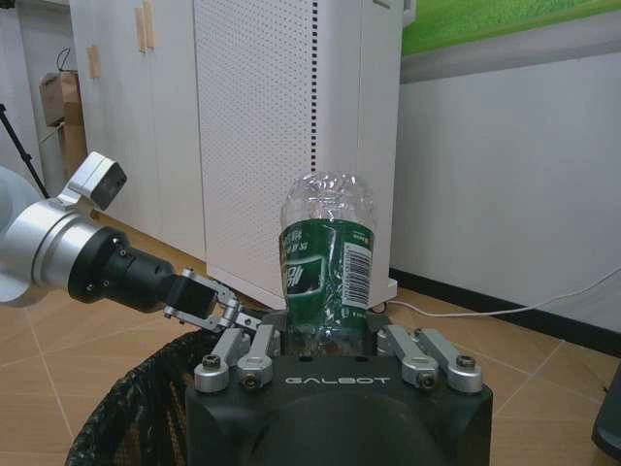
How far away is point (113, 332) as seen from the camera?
100.8 centimetres

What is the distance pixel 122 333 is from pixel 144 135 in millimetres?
960

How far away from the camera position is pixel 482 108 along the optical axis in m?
1.045

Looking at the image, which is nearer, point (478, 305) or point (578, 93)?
point (578, 93)

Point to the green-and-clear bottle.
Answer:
[325, 260]

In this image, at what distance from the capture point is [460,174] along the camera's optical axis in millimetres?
1120

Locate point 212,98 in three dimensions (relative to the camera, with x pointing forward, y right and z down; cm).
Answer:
(111.0, -27.7, -40.3)

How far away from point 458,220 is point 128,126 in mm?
1494

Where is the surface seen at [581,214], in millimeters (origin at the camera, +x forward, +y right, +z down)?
(908, 664, -53)

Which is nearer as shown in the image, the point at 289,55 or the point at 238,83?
the point at 289,55

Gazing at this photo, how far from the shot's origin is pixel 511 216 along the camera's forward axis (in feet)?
3.381

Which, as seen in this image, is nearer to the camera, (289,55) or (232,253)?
(289,55)

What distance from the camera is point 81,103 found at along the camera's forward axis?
2.261 meters

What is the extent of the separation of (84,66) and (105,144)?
46.9 centimetres

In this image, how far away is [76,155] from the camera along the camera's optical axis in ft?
7.549

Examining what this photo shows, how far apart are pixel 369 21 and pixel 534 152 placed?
0.531 metres

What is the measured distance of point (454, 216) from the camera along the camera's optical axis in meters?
1.155

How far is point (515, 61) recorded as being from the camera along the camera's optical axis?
3.177 feet
